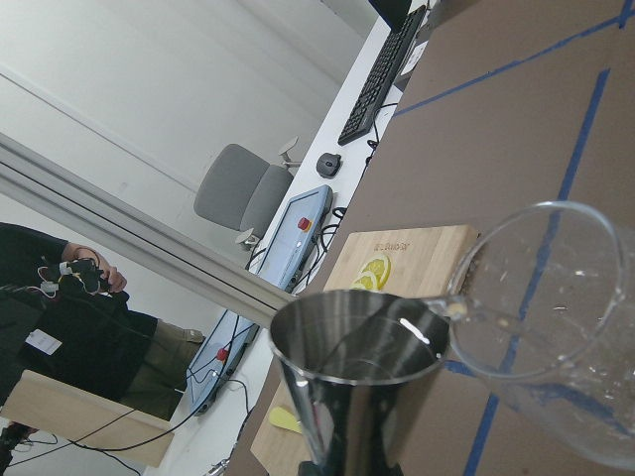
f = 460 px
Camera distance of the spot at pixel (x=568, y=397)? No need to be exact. It's 13cm away.
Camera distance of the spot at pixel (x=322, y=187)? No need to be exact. It's 113cm away.
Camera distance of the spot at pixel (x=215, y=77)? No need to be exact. It's 267cm away.
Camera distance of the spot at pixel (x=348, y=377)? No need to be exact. It's 18cm away.
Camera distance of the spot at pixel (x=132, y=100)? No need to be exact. It's 246cm away.
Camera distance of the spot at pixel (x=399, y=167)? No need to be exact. It's 70cm away.
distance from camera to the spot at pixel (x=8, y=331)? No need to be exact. Estimated at 105cm.
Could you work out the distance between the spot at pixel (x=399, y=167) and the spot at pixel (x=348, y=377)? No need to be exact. It comes to 55cm.
